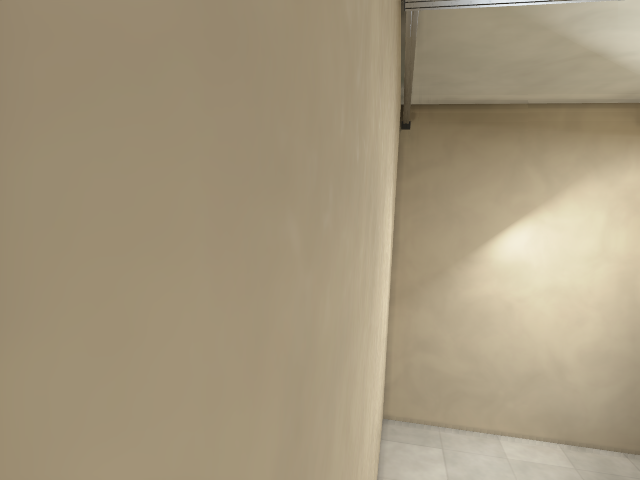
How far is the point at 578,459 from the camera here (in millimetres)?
2929

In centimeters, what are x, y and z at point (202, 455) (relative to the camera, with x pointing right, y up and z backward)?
(-3.4, -6.2, -11.5)

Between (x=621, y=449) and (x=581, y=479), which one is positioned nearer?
(x=581, y=479)

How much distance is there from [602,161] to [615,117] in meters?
0.325

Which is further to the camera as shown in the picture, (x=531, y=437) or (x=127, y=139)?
(x=531, y=437)

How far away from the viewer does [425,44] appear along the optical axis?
2.119 meters

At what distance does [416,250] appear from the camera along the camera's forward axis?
3269 millimetres

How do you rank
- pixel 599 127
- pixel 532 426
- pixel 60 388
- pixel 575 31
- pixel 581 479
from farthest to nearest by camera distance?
1. pixel 532 426
2. pixel 599 127
3. pixel 581 479
4. pixel 575 31
5. pixel 60 388

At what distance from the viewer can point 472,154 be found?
315.0 cm

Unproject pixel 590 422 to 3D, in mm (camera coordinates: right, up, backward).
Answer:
(2065, -1393, -3078)

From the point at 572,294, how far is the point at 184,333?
11.692 ft

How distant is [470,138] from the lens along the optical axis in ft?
10.326

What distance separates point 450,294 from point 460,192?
0.816 m

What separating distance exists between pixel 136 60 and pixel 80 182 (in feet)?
0.092

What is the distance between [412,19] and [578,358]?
2.840 m

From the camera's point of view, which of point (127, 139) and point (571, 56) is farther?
point (571, 56)

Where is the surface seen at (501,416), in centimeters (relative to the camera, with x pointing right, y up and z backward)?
(144.2, -140.2, -320.3)

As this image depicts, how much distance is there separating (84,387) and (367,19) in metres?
0.503

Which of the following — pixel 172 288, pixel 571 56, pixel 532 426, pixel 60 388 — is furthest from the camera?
pixel 532 426

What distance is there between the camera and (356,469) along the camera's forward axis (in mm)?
723

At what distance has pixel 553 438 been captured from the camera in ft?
10.285

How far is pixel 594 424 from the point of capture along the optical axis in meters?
3.073

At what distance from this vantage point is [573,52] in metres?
2.131
